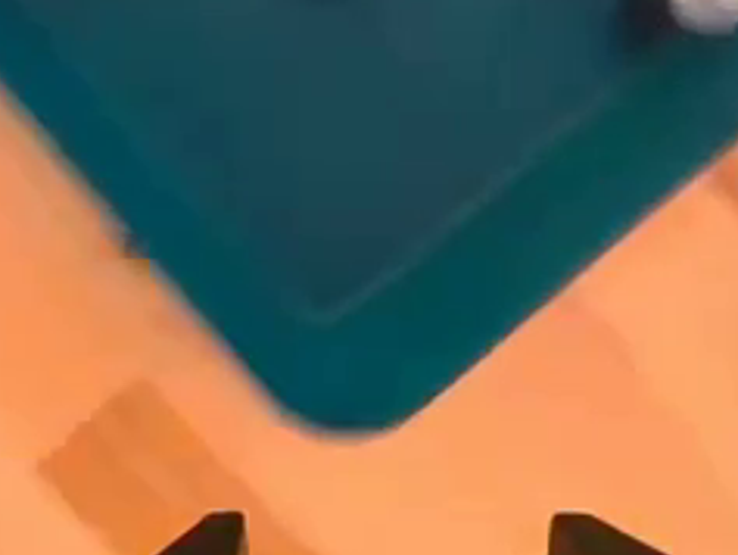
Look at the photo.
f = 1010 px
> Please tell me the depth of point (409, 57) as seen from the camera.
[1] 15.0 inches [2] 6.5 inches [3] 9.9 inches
3
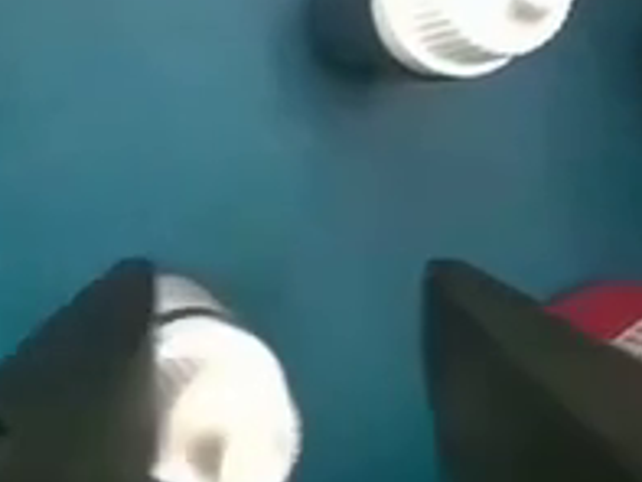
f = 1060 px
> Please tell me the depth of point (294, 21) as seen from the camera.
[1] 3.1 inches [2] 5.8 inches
2
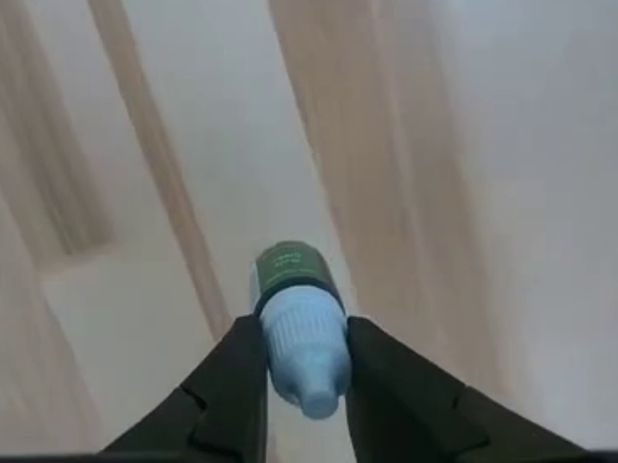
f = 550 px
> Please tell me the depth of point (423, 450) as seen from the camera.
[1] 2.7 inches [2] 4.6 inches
1
